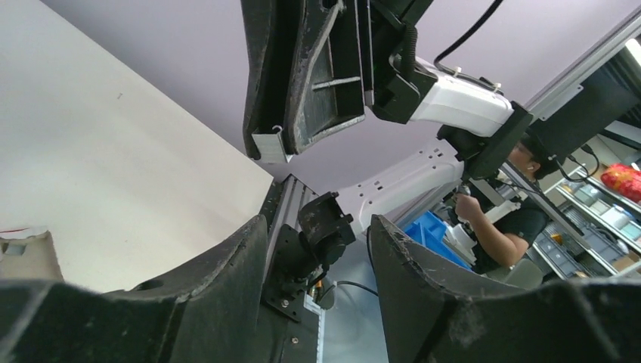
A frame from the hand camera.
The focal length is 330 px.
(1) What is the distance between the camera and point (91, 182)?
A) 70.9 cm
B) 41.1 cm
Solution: B
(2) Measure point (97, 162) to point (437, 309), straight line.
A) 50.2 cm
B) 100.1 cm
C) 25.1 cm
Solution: A
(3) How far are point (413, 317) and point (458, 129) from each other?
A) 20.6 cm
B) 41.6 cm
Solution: B
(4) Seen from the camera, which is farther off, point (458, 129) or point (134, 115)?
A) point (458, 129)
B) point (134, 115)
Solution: B
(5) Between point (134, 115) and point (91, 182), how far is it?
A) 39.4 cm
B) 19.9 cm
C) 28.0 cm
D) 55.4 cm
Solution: B
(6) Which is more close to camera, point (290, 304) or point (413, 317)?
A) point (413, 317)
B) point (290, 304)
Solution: A
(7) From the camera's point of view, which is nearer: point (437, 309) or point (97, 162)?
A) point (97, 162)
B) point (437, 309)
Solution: B
